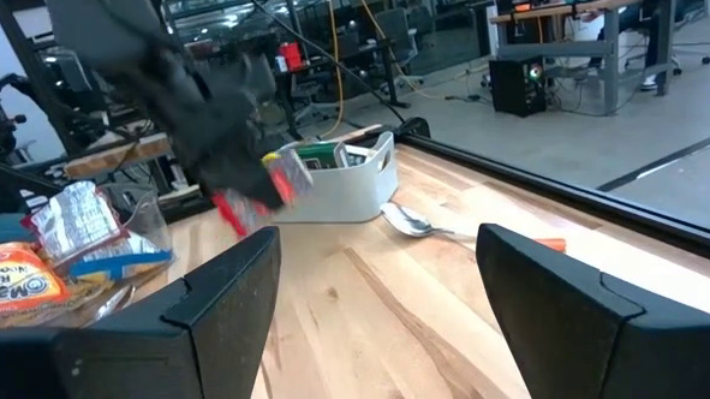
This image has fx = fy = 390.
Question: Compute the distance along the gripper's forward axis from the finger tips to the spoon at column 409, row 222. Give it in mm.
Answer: 325

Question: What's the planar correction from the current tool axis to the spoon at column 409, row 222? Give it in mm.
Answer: right 59, down 154

